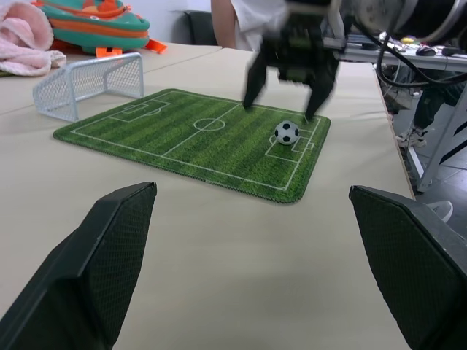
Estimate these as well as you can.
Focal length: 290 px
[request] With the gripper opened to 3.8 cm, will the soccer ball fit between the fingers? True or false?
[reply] True.
